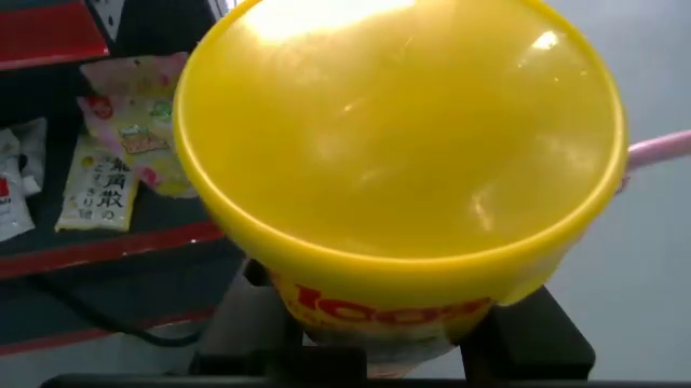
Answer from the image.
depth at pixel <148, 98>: 0.529 meters
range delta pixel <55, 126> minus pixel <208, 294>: -0.234 meters
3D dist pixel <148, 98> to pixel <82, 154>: 0.272 meters
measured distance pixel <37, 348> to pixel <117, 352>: 0.221 meters
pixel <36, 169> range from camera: 0.685 meters
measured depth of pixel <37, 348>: 0.998 meters
